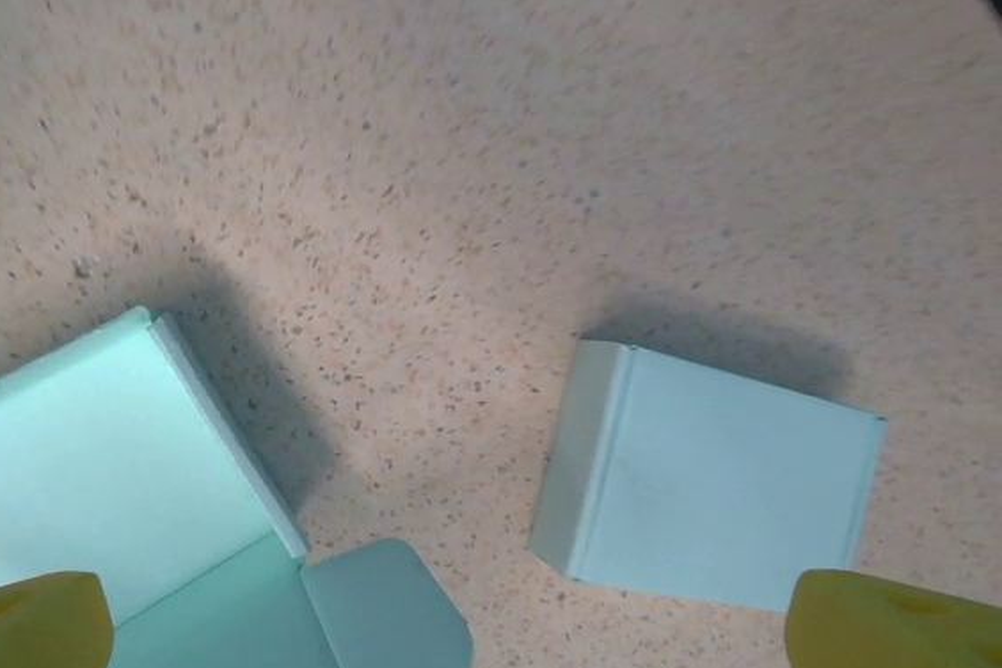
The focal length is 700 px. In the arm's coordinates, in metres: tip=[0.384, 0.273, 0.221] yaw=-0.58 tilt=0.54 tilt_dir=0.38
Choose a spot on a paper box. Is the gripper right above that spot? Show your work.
Paper box: at (700, 482)
Going straight down, the gripper lands at: (282, 421)
Offset right in the image ≈ 0.174 m
Offset up in the image ≈ -0.031 m
Image right, in the arm's axes = (cos(yaw), sin(yaw)) = (cos(-0.58), sin(-0.58)) = (0.836, -0.548)
Image up, in the arm's axes = (-sin(yaw), cos(yaw)) = (0.548, 0.836)
Move = offset right × image right + offset up × image up = 0.174 × (0.836, -0.548) + (-0.031) × (0.548, 0.836) = (0.128, -0.121) m
Target = tip + move = (0.384, 0.273) + (0.128, -0.121) = (0.512, 0.152) m
Length of the move = √(0.128² + (-0.121)²) = 0.176 m
Lined up (within 0.02 m)? 0.176 ≥ 0.02, so no
